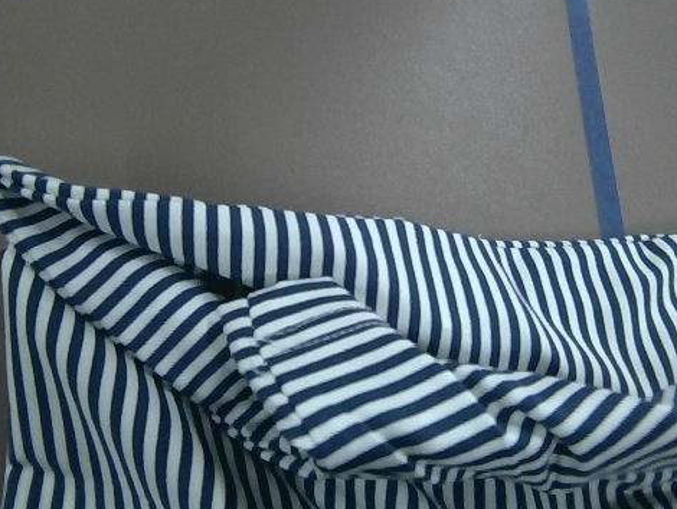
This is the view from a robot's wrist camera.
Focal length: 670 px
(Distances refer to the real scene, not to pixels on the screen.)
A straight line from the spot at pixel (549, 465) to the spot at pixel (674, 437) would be 38 mm long.
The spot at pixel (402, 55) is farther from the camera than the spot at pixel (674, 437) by 58 mm.
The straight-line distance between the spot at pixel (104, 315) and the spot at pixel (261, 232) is 52 mm.
